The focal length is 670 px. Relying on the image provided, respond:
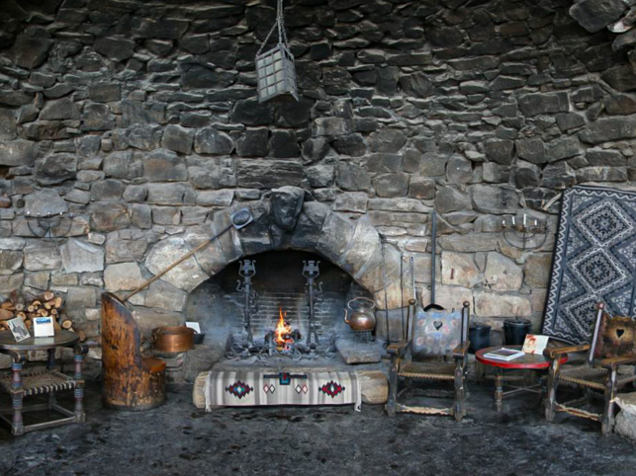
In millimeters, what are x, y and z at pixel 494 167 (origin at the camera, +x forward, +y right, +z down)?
(5454, 1412, -568)

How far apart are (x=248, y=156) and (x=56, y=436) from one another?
8.33 feet

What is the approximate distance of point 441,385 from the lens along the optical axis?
5174 millimetres

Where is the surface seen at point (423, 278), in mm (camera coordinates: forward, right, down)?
(5523, 862, 335)

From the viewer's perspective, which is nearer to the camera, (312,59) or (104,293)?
(104,293)

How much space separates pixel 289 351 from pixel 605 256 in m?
2.53

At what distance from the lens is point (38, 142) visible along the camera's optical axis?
17.3 feet

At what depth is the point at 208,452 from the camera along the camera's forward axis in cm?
378

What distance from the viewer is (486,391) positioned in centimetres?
506

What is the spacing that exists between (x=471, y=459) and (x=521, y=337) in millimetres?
1651

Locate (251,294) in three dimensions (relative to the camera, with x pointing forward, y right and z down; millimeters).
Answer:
(6001, -596, 510)

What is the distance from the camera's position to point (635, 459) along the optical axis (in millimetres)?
3723

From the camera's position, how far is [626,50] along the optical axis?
15.3 ft

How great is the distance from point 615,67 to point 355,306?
2733mm

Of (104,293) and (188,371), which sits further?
(188,371)

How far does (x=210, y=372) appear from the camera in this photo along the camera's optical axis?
471cm

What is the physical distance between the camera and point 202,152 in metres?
5.37

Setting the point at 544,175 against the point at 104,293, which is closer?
the point at 104,293

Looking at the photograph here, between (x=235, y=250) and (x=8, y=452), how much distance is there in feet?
7.46

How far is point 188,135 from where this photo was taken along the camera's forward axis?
5.35 meters

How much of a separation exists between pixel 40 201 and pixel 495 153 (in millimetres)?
3651
